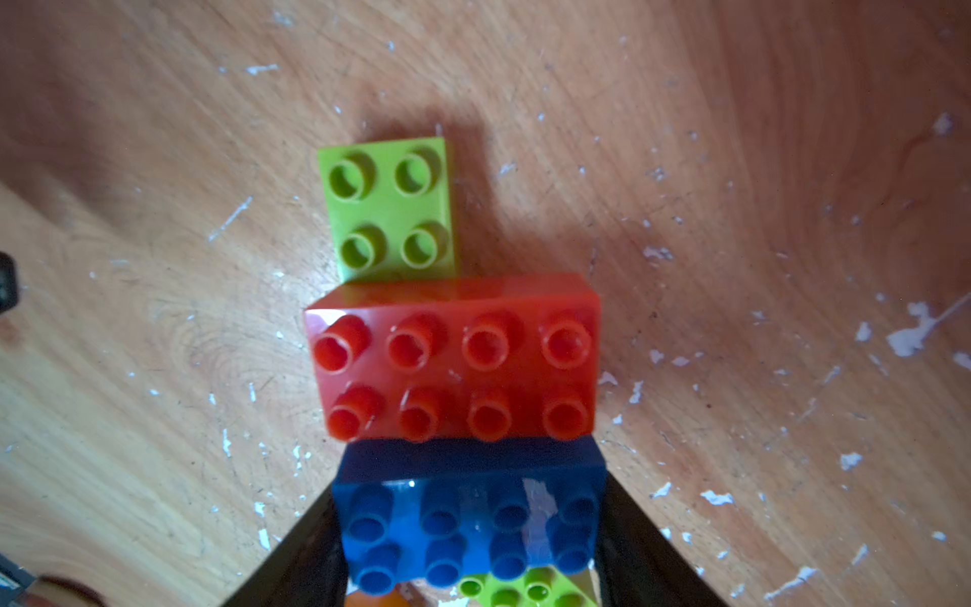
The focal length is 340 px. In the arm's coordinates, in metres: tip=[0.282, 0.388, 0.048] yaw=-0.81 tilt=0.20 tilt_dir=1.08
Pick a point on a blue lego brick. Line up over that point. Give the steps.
Blue lego brick: pixel (450, 509)
Spot straight below the gripper: (483, 421)
Error right in the image ≈ -0.005 m
Error up in the image ≈ 0.013 m, ignoring height (the point only appears below the landing spot because of the viewpoint)
Image right, in the arm's axes = (cos(yaw), sin(yaw)) = (cos(-0.81), sin(-0.81)) = (0.689, -0.724)
Image up, in the arm's axes = (-sin(yaw), cos(yaw)) = (0.724, 0.689)
Move = error right * image right + error up * image up = -0.005 * (0.689, -0.724) + 0.013 * (0.724, 0.689) = (0.006, 0.013) m
Goal = tip + move = (0.282, 0.388) + (0.006, 0.013) = (0.288, 0.401) m
Distance to move = sqrt(0.006^2 + 0.013^2) = 0.014 m
Lined up before moving (within 0.02 m)? 0.014 < 0.02, so yes
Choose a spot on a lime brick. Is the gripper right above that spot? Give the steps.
Lime brick: pixel (386, 182)
Spot straight below the gripper: (483, 421)
Error right in the image ≈ -0.023 m
Error up in the image ≈ 0.077 m
Image right, in the arm's axes = (cos(yaw), sin(yaw)) = (cos(-0.81), sin(-0.81)) = (0.689, -0.724)
Image up, in the arm's axes = (-sin(yaw), cos(yaw)) = (0.724, 0.689)
Move = error right * image right + error up * image up = -0.023 * (0.689, -0.724) + 0.077 * (0.724, 0.689) = (0.040, 0.070) m
Goal = tip + move = (0.282, 0.388) + (0.040, 0.070) = (0.322, 0.458) m
Distance to move = sqrt(0.040^2 + 0.070^2) = 0.081 m
Lined up (within 0.02 m)? 0.081 >= 0.02, so no
